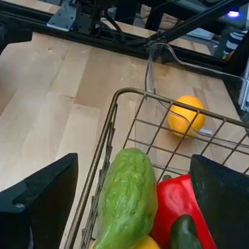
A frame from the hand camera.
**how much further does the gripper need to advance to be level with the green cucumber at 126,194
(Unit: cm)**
4.8 cm.

